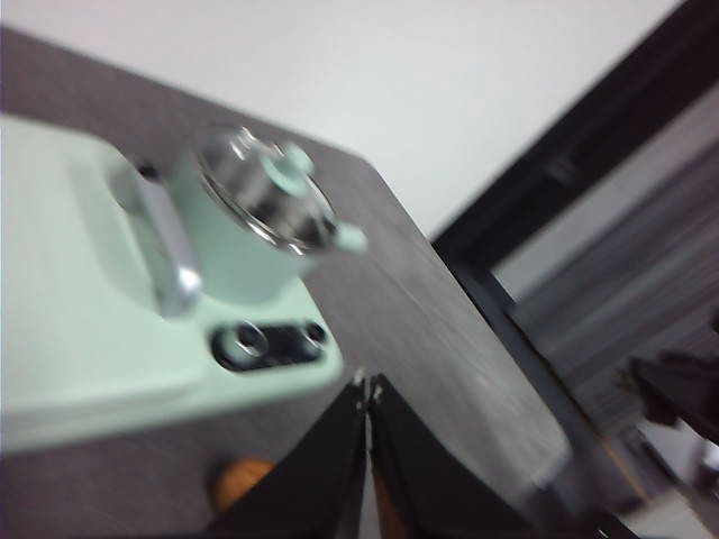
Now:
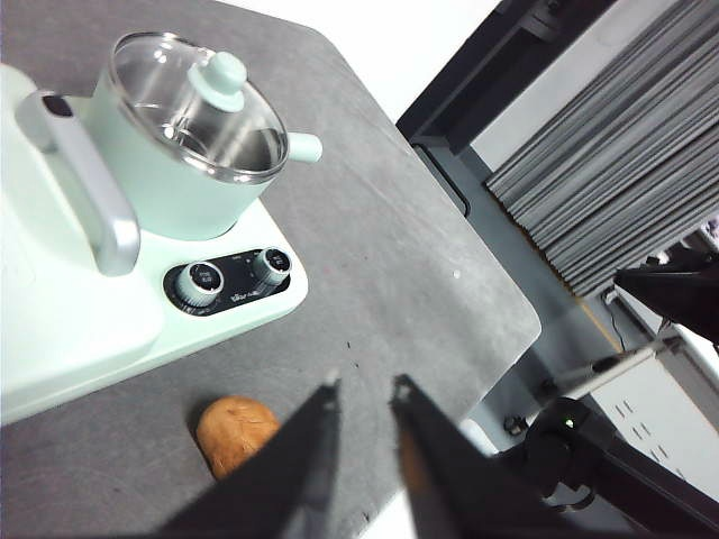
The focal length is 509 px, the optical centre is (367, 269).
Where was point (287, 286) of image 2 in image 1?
[320, 359]
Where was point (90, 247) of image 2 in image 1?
[154, 293]
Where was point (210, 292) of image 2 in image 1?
[249, 351]
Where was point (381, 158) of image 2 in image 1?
[412, 265]
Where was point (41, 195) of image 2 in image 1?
[119, 243]
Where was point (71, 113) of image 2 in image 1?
[159, 182]
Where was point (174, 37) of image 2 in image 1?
[250, 133]
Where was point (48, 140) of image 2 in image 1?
[134, 200]
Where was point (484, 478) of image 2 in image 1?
on the gripper
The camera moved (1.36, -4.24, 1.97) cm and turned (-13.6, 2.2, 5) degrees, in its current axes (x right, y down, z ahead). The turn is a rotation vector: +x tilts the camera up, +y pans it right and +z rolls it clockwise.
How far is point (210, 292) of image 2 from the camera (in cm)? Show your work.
Match in image 1: (249, 351)
Lens distortion: small
Corrected for the turn = (249, 351) rotated by (13.6, -2.2, -5) degrees = (232, 241)
Shift in y = 241 − 292 = -51 px
Pixels from centre = 241 − 269 = -28 px
Depth = (focal length × move down − pixels from centre × move ahead) ÷ shift = (509 × (-4.24) − (-28) × 1.97) ÷ (-51) = (-2158.16 − (-55.16)) ÷ (-51) = -2103 ÷ (-51) = 41.2 cm
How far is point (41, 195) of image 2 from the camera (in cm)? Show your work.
Match in image 1: (119, 243)
Lens distortion: small
Corrected for the turn = (119, 243) rotated by (13.6, -2.2, -5) degrees = (78, 141)
Shift in y = 141 − 195 = -54 px
Pixels from centre = 141 − 269 = -128 px
Depth = (focal length × move down − pixels from centre × move ahead) ÷ shift = (509 × (-4.24) − (-128) × 1.97) ÷ (-54) = (-2158.16 − (-252.16)) ÷ (-54) = -1906 ÷ (-54) = 35.3 cm
